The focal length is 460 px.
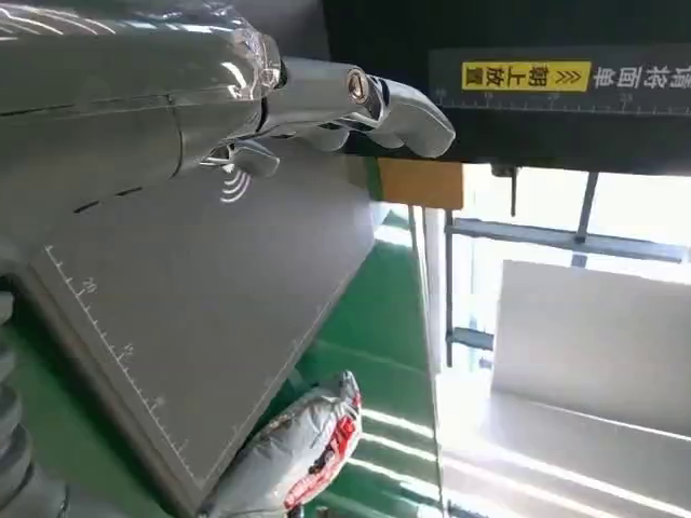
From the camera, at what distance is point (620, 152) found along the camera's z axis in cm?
33.3

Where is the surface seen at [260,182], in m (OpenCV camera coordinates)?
(-0.060, -0.054, 0.328)

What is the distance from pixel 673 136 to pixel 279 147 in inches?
10.76

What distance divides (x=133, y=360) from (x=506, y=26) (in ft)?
1.038

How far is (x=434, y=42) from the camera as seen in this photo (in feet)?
1.122

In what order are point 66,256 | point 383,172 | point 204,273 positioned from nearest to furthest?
point 66,256, point 204,273, point 383,172

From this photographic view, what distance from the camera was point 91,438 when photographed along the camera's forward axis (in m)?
0.238

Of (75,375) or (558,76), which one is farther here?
(558,76)

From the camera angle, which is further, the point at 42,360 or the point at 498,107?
the point at 498,107

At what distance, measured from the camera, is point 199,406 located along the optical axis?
11.43 inches

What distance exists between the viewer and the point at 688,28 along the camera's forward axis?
27.7 centimetres

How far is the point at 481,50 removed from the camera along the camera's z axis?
1.089 feet

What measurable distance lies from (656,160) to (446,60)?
0.542ft

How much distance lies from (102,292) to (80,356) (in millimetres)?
31

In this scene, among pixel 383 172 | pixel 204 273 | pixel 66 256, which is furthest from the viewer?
pixel 383 172

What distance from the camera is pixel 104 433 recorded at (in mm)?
245

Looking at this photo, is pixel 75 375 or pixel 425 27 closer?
pixel 75 375

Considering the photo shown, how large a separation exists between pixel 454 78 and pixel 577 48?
84 millimetres

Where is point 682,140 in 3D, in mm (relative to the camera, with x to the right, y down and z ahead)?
(228, -80, 313)

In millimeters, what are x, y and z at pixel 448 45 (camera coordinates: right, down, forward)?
(75, -156, 339)

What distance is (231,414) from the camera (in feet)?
1.062

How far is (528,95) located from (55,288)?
32.2cm

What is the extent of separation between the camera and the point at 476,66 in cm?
33.9
